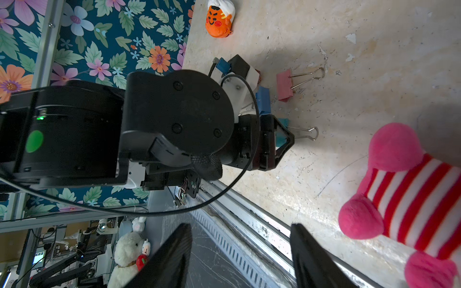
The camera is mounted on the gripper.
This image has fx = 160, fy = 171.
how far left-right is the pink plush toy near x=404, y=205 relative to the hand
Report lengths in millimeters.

Looks like 142 millimeters to the right.

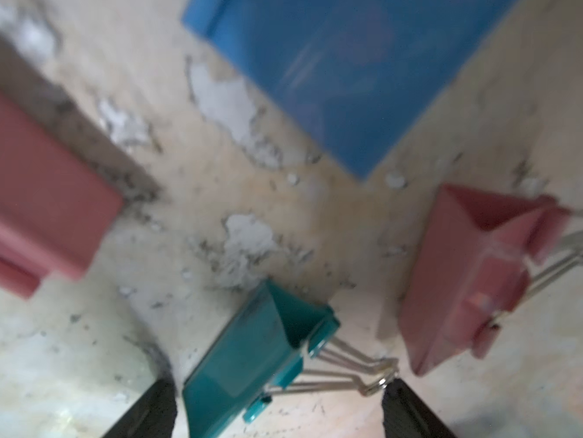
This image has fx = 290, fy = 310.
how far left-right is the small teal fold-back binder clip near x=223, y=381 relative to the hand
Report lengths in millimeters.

Looks like 17 millimeters to the left.

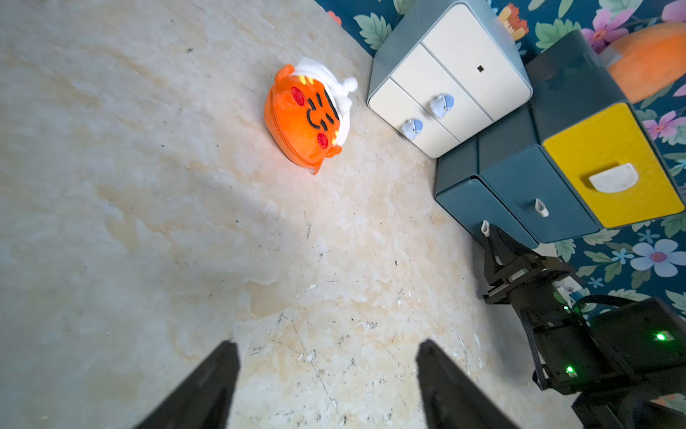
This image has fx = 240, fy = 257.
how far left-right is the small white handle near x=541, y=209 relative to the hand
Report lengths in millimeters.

Looks like 309 millimeters to the right.

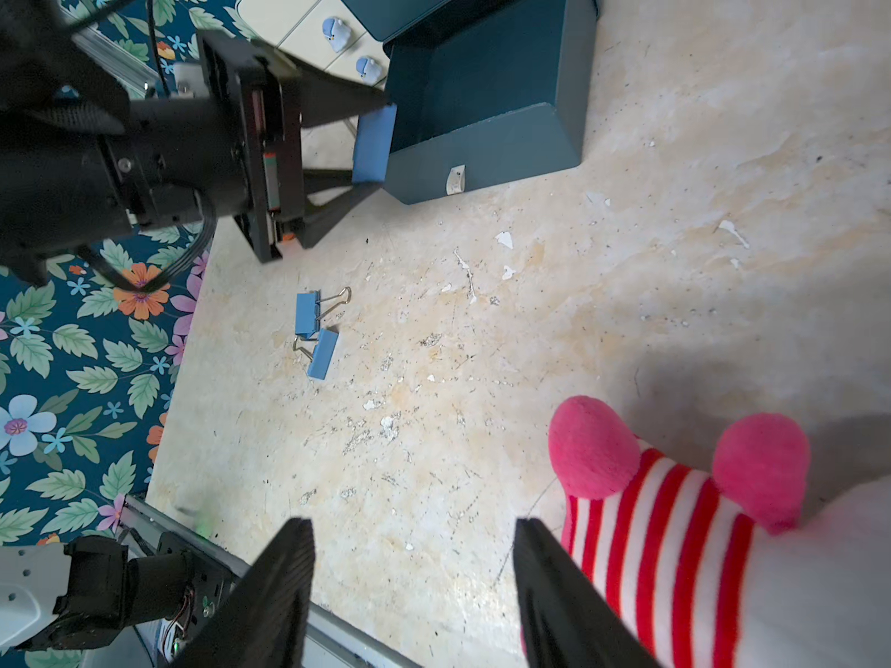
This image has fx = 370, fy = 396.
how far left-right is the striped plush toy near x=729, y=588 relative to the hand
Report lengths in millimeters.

Looks like 109 millimeters to the right.

